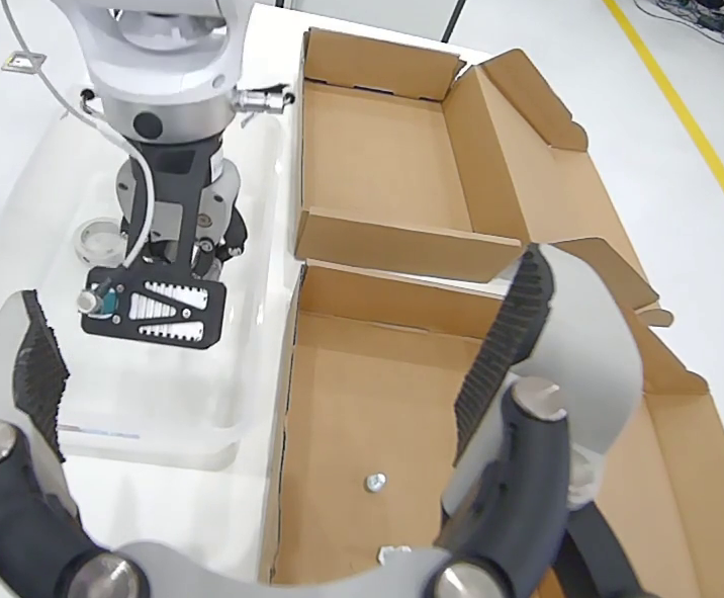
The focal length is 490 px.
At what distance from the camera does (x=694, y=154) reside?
227.7 cm

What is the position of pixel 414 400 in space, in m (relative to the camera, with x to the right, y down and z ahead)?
(0.038, 0.087, 0.430)

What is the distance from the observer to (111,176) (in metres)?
0.46

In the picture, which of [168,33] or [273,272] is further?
[273,272]

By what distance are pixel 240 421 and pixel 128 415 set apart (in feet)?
0.28

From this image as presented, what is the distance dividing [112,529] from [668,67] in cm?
336.2

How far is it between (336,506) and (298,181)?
0.29m

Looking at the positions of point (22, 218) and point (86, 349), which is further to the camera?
point (22, 218)

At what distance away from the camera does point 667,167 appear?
84.83 inches

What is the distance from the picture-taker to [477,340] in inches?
18.98

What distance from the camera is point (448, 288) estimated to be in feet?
1.38

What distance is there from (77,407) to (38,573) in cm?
33.7

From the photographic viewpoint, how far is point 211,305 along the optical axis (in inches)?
8.96

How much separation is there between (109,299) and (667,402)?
0.57 metres

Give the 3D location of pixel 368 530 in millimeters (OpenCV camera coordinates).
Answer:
(0, 169, 364)

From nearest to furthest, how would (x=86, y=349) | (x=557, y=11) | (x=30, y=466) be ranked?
1. (x=30, y=466)
2. (x=86, y=349)
3. (x=557, y=11)

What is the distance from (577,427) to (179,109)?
0.22 meters

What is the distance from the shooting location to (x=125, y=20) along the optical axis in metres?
0.21

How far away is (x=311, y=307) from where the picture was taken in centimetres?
43.7

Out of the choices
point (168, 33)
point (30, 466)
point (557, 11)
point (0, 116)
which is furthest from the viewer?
point (557, 11)

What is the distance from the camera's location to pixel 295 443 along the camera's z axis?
1.240ft

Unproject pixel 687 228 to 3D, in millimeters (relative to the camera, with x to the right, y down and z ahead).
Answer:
(1216, -267, 1949)

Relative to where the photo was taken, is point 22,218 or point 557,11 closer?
point 22,218
